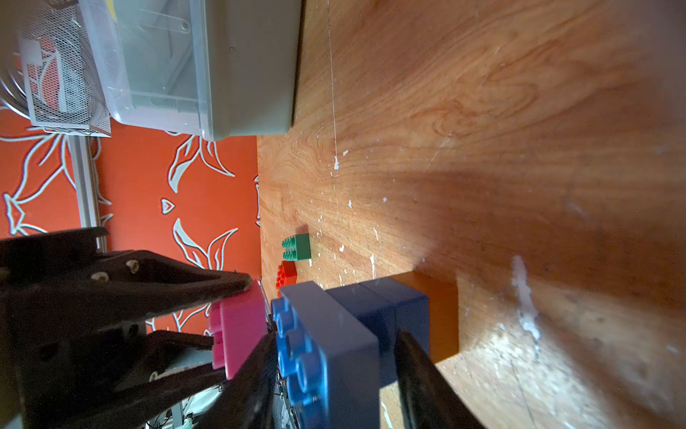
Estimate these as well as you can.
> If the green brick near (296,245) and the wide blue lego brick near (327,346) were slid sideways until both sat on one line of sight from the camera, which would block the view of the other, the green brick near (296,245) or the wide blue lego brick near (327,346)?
the wide blue lego brick
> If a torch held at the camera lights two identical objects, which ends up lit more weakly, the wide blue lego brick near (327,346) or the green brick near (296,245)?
the green brick
